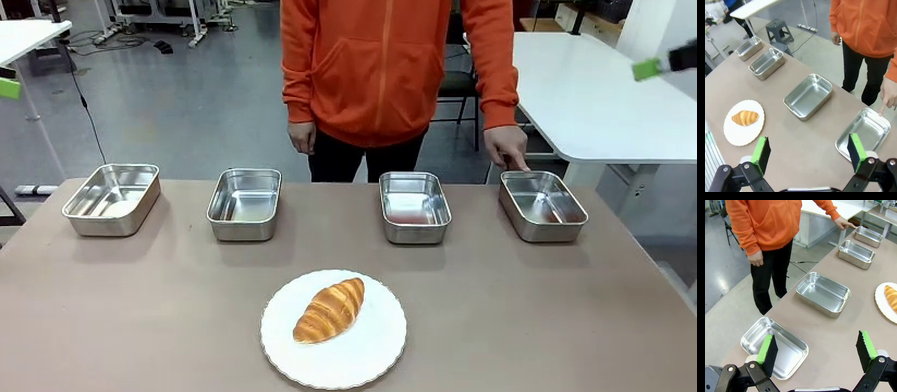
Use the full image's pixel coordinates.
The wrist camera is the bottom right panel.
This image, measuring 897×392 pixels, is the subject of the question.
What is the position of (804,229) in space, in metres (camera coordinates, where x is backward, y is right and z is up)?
(-2.030, 0.045, 1.002)

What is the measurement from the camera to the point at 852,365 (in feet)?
1.315

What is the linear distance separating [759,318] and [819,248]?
4.715 feet

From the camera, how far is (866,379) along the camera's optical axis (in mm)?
71

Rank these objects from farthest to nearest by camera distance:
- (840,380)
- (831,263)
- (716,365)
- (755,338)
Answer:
(716,365) → (831,263) → (755,338) → (840,380)

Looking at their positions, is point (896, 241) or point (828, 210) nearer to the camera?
point (828, 210)

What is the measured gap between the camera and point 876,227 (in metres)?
2.854

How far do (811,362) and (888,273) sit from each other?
0.585 m

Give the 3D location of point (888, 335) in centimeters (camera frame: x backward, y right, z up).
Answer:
(-45.7, 32.6, -14.6)

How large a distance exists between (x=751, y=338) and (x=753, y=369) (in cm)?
36.8

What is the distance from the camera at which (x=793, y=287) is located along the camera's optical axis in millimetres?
578

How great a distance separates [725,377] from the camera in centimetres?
7.7

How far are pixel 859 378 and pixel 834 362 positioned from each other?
0.099 m

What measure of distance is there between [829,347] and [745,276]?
67.13 inches

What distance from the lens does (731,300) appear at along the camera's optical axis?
162.9cm

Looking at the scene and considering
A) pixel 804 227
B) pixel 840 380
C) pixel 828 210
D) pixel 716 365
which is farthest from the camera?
pixel 804 227

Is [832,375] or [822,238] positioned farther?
[822,238]

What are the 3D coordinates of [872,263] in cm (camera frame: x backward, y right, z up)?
(-70.0, 38.1, 17.6)

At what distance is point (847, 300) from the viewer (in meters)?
0.500

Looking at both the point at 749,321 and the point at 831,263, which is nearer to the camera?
the point at 831,263

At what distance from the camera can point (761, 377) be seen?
0.081 metres

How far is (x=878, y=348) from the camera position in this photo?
0.428m

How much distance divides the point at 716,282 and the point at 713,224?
2.542 metres
